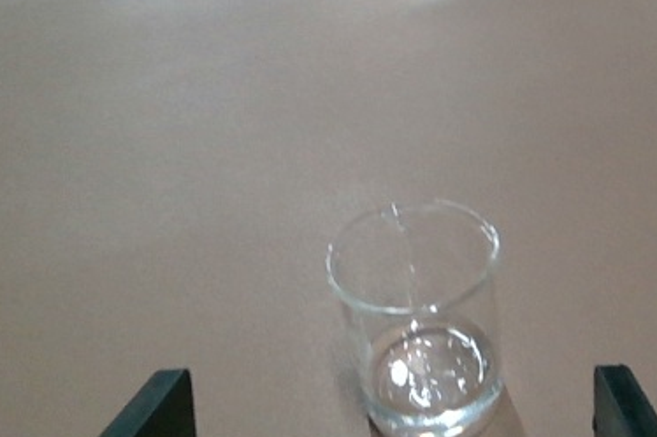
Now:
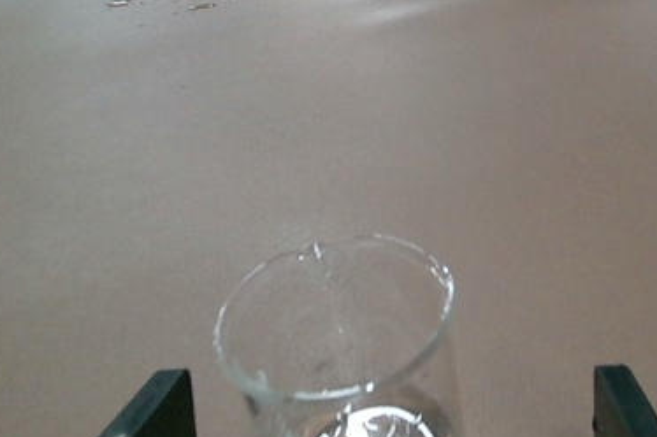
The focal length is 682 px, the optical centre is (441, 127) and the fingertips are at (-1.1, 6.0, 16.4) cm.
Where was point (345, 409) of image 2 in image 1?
[410, 331]
